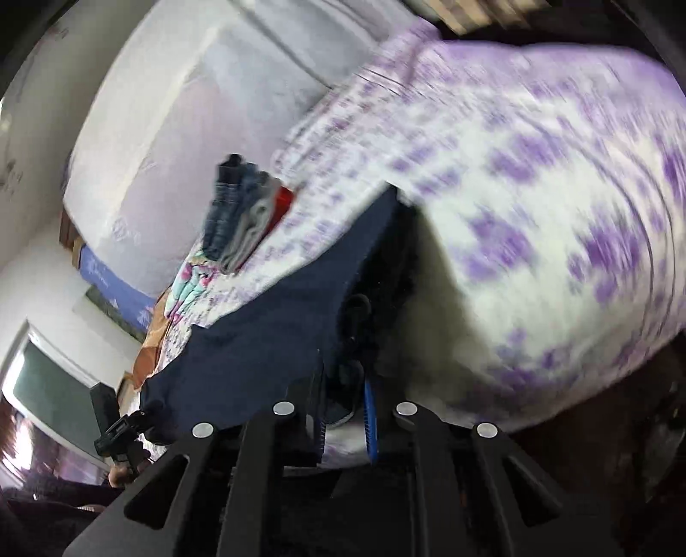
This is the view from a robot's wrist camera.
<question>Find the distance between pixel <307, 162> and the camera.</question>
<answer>75.6 centimeters</answer>
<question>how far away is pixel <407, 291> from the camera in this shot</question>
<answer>16.5 centimeters</answer>
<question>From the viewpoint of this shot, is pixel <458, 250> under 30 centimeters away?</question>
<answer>Yes</answer>
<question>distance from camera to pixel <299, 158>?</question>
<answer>78.6 centimeters</answer>
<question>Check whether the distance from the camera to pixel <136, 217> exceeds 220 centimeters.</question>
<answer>No</answer>
